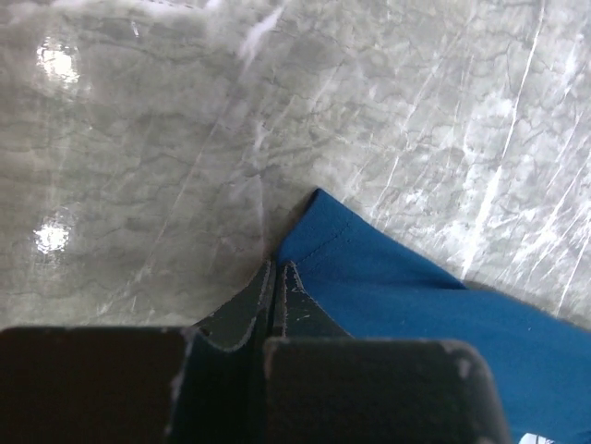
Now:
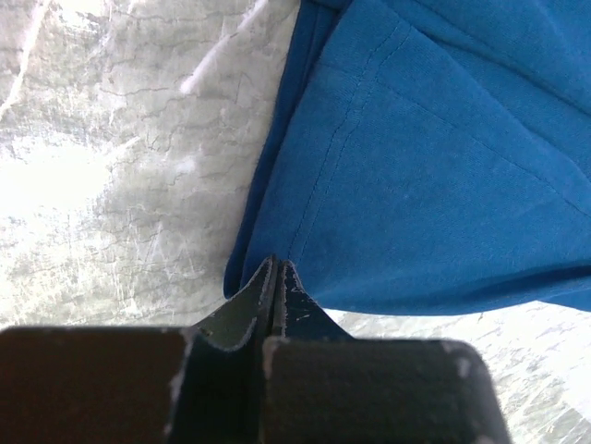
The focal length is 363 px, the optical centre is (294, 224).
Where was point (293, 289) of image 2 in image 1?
on the gripper
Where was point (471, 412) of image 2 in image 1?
on the gripper
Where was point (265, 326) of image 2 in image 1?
on the gripper
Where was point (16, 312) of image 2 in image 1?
out of view
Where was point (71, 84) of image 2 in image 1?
out of view
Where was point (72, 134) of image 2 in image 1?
out of view
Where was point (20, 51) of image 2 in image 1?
out of view
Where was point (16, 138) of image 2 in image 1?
out of view
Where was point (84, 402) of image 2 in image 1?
on the gripper
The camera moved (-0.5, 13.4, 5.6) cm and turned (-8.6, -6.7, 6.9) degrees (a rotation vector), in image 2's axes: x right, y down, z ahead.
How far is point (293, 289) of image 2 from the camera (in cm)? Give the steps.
In image 1: it moves with the camera, so can't triangulate
Estimated depth: about 10.7 cm
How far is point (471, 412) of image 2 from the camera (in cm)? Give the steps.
In image 1: it moves with the camera, so can't triangulate
Estimated depth: about 2.9 cm
